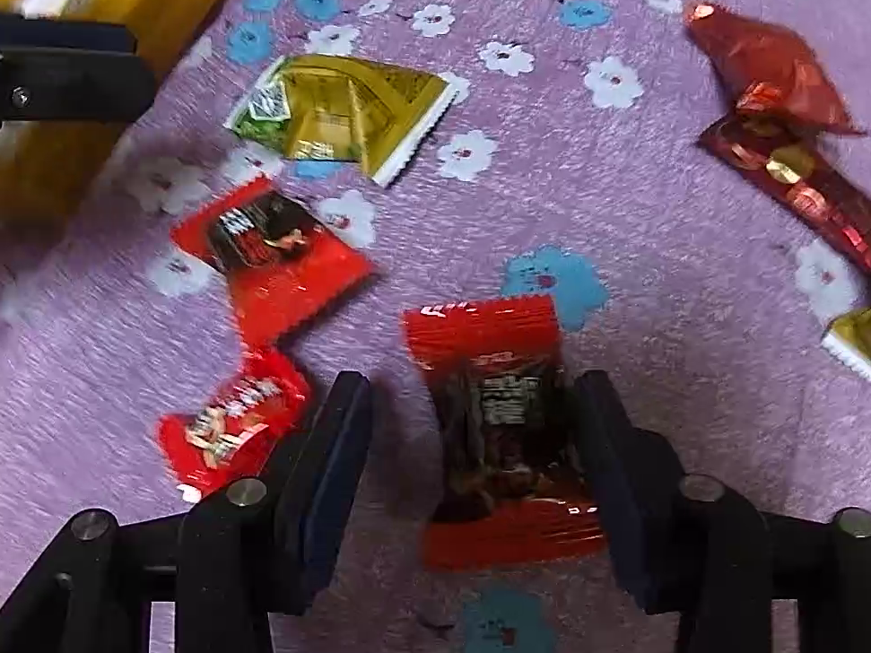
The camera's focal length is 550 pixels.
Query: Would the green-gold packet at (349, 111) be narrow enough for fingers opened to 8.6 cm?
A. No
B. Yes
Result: B
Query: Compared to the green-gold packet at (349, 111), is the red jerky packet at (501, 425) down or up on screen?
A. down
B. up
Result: A
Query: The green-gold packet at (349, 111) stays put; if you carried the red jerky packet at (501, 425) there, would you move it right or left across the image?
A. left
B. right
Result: A
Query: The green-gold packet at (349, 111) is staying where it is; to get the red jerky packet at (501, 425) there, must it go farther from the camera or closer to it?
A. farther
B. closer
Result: A
